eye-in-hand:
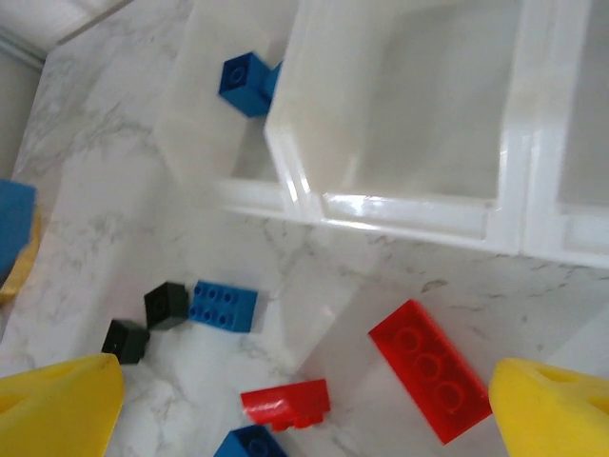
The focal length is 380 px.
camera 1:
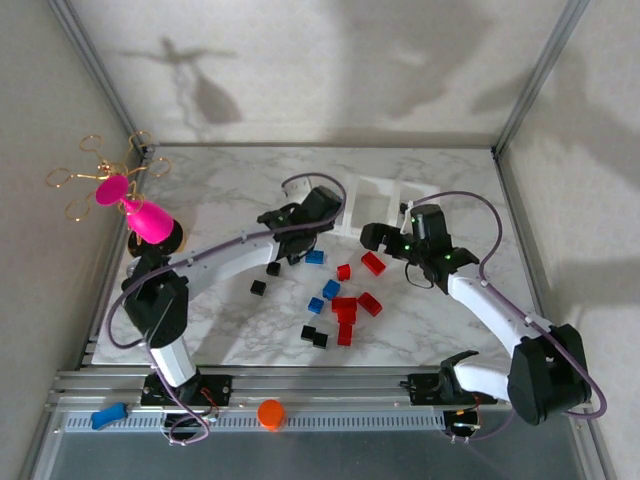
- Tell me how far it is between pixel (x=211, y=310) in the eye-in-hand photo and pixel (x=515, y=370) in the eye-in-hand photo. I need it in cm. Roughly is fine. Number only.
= 23
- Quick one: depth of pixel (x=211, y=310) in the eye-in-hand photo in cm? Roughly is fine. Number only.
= 28
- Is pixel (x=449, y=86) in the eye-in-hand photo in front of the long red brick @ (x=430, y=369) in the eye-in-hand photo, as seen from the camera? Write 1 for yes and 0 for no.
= 0
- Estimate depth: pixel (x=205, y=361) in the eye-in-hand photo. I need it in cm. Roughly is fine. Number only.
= 30
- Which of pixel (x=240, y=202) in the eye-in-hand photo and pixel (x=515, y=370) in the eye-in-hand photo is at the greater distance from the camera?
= pixel (x=240, y=202) in the eye-in-hand photo
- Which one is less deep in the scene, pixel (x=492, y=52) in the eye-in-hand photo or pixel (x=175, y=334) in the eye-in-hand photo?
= pixel (x=492, y=52) in the eye-in-hand photo
